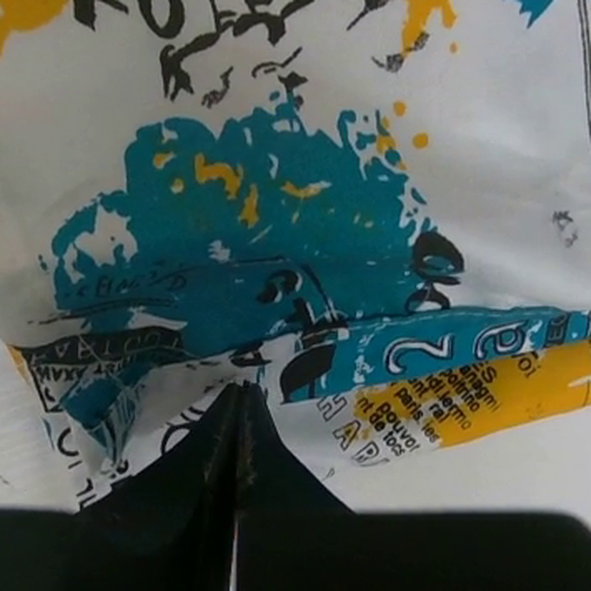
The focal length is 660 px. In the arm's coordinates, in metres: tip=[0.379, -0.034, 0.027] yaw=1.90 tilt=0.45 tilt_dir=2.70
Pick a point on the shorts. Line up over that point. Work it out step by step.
Shorts: pixel (283, 167)
Where the gripper would land: (239, 395)
Gap right in the picture: about 0.010 m
Gap up in the picture: about 0.053 m
Picture right, in the arm's axes = (cos(yaw), sin(yaw)) = (cos(1.90), sin(1.90)) = (-0.323, 0.946)
Picture up, in the arm's axes = (-sin(yaw), cos(yaw)) = (-0.946, -0.323)
Move = gap right * picture right + gap up * picture up = 0.010 * (-0.323, 0.946) + 0.053 * (-0.946, -0.323) = (-0.053, -0.008) m
Goal = tip + move = (0.379, -0.034) + (-0.053, -0.008) = (0.326, -0.042) m
Length of the move = sqrt((-0.053)^2 + (-0.008)^2) = 0.054 m
Already lined up (within 0.02 m)? 0.054 >= 0.02, so no
